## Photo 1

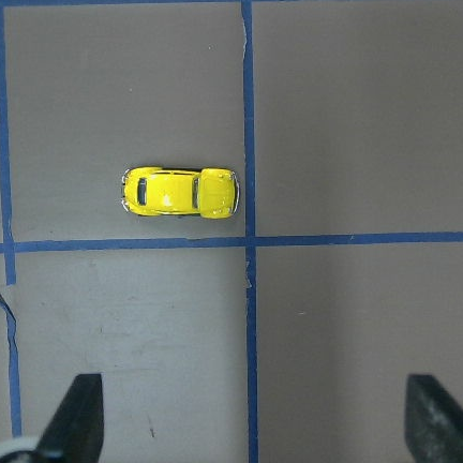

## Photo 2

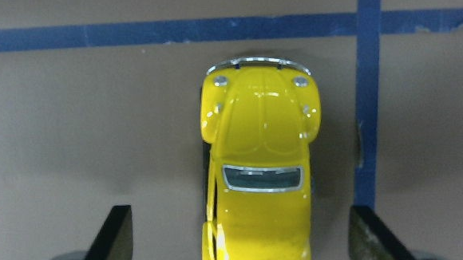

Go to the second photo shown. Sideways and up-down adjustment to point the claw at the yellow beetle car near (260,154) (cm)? 0.7 cm right and 3.2 cm up to line up with the yellow beetle car near (260,154).
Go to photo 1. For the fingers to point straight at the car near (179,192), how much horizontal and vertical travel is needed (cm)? You'd go 4.4 cm left and 3.9 cm up.
